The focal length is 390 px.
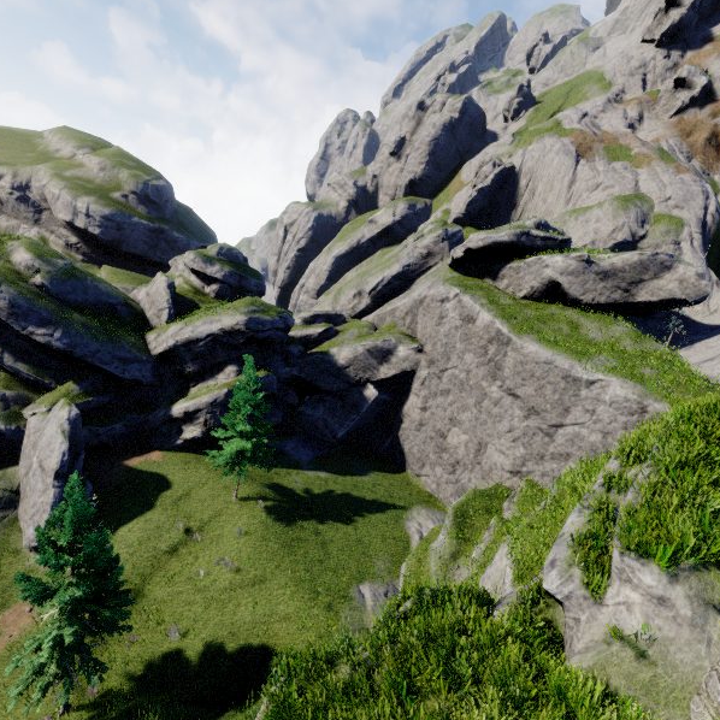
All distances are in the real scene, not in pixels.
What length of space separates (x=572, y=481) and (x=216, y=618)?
20.1m

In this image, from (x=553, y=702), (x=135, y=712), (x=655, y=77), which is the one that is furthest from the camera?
(x=655, y=77)

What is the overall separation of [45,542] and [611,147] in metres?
67.6

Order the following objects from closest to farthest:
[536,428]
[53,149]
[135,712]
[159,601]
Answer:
[135,712] → [159,601] → [536,428] → [53,149]

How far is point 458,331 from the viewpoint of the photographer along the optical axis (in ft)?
106

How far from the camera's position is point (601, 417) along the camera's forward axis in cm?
2228

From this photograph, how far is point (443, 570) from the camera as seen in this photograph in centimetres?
2122

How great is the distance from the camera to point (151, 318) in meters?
35.3

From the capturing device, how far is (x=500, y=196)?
54582 millimetres

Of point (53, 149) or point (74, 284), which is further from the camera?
point (53, 149)

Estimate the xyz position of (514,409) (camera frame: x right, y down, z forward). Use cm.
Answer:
(1055, 338, 2660)

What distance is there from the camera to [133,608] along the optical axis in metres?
21.3

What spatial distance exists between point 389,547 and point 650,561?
765 inches

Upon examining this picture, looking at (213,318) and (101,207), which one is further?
(101,207)

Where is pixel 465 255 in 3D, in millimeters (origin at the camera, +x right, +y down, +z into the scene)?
(9487, -9450, 34852)

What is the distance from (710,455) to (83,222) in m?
60.7

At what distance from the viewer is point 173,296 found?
118ft

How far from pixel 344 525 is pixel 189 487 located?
12010 millimetres

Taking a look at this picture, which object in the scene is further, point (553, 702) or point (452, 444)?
point (452, 444)

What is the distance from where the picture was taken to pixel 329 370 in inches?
1451

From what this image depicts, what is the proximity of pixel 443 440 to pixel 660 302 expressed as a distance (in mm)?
20453

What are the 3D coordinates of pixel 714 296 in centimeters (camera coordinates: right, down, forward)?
(3306, -595, 3653)

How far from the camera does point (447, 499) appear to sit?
32472mm
